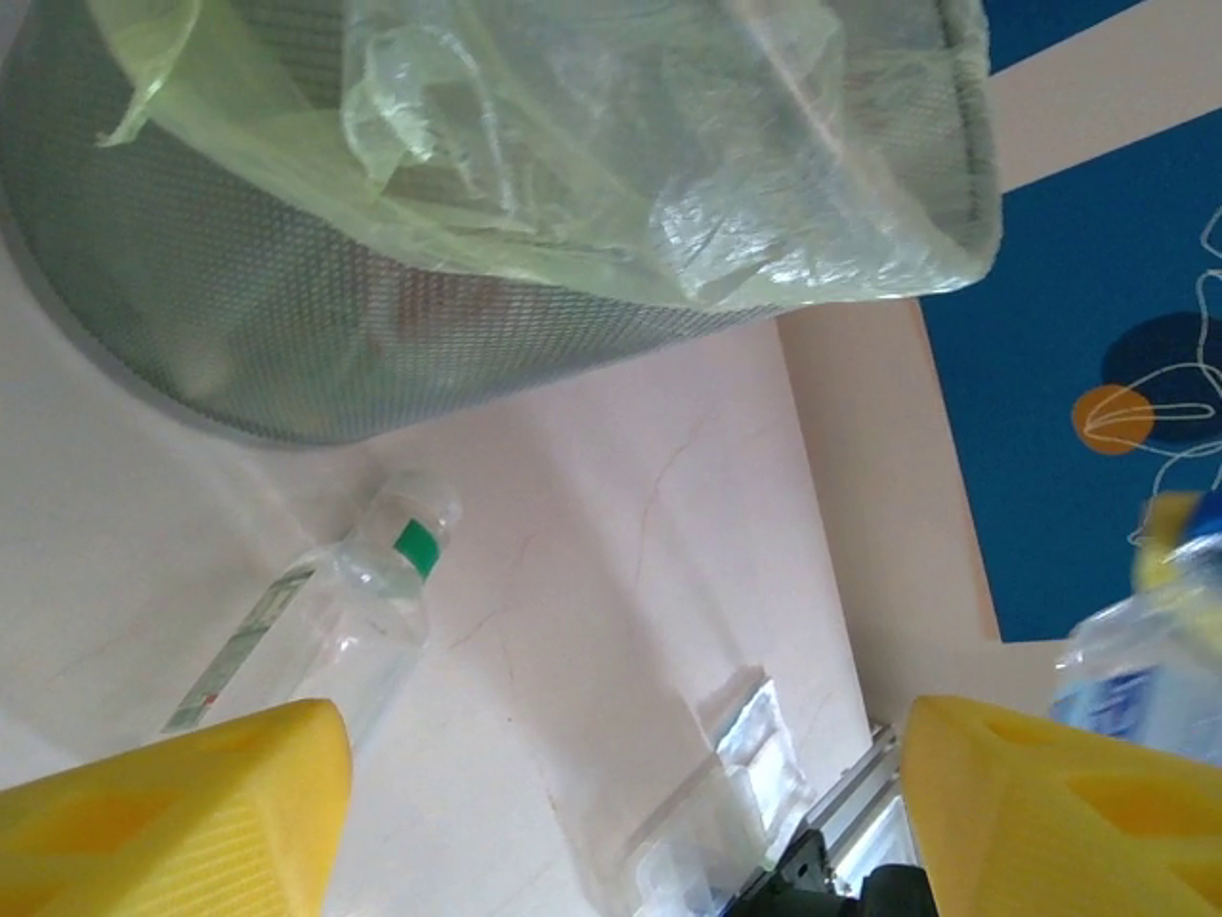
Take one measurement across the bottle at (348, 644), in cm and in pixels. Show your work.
Physical span ≈ 6.4 cm
Opposite edges: (272, 585), (397, 682)
Apparent span = √((397 - 272)² + (682 - 585)²) = 158 px
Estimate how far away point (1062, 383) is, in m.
0.676
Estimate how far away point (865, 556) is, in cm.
78.9
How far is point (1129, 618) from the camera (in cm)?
16.9
